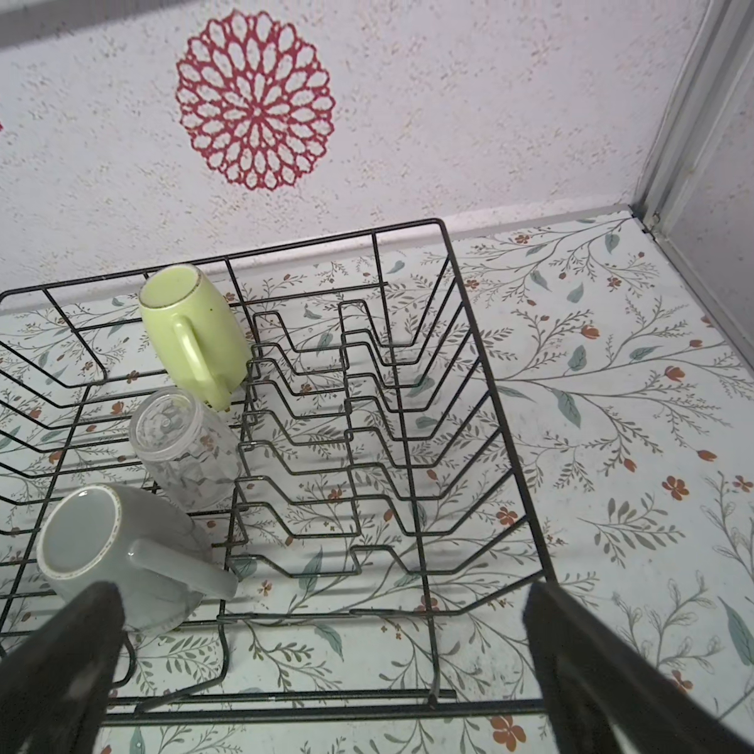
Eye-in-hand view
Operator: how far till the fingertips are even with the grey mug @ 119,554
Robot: 110 millimeters
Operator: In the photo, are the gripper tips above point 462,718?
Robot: yes
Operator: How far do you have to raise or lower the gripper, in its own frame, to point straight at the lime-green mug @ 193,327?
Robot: 44 millimeters down
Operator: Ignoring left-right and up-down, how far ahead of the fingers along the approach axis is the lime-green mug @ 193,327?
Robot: 276 millimeters
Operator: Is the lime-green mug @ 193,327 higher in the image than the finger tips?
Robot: yes
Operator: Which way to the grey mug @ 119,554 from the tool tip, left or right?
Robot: left
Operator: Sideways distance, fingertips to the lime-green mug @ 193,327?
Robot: 116 millimeters left
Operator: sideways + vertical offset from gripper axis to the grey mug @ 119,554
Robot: 121 millimeters left; 110 millimeters down
